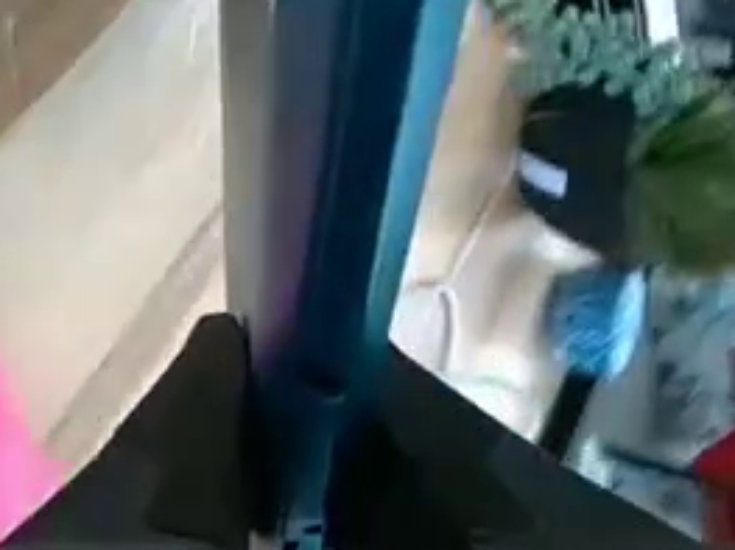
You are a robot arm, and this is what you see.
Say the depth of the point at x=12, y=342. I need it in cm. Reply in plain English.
The depth of the point at x=12, y=342 is 22 cm.
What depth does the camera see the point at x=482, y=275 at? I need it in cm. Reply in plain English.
The range from the camera to the point at x=482, y=275 is 46 cm.
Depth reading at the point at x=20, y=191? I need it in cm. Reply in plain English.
The distance from the camera to the point at x=20, y=191 is 21 cm.
